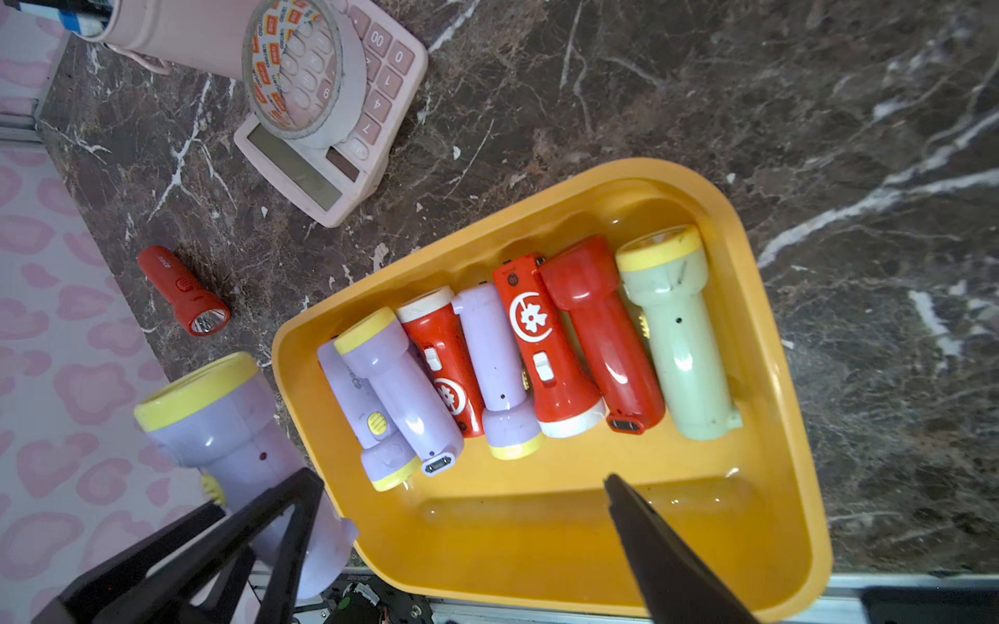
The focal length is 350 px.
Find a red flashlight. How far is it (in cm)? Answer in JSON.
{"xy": [203, 315], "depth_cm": 41.1}
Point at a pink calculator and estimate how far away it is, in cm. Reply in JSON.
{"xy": [324, 170], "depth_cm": 30.4}
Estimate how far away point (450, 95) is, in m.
0.277
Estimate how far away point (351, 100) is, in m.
0.268
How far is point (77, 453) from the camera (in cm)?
47.1
